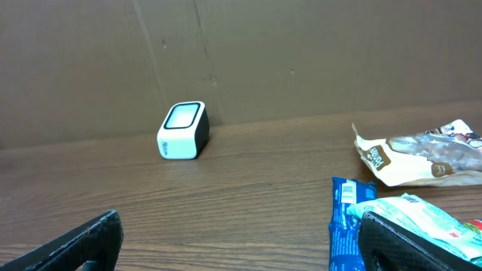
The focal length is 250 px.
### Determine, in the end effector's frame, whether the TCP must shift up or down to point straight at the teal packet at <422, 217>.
Down.

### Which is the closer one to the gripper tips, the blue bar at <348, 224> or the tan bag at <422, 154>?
The blue bar.

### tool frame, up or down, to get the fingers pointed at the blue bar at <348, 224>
Down.

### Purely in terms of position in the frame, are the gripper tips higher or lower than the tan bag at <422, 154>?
Lower.

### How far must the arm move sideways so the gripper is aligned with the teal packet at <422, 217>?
184 mm to the right.

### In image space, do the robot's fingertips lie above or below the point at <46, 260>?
Above.

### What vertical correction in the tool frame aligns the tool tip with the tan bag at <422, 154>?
100 mm down.

